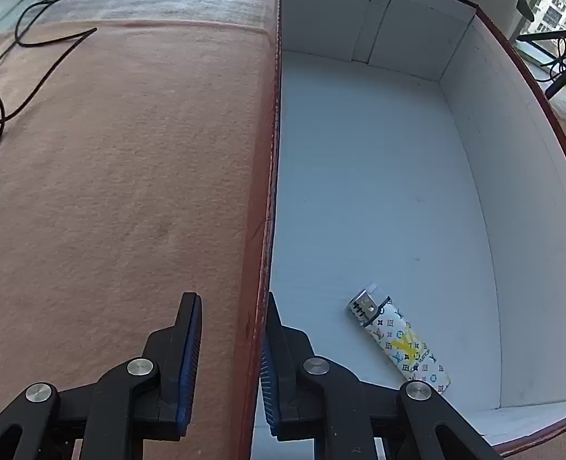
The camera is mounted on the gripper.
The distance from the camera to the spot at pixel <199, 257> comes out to 18.7 cm.
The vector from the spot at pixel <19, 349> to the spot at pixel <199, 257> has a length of 12.4 cm.
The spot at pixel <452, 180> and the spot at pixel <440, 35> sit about 13.8 cm from each other.
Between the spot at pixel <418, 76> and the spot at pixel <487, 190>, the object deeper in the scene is the spot at pixel <418, 76>.
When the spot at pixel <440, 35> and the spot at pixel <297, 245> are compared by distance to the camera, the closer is the spot at pixel <297, 245>.
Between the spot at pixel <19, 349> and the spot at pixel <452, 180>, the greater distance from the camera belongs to the spot at pixel <452, 180>.
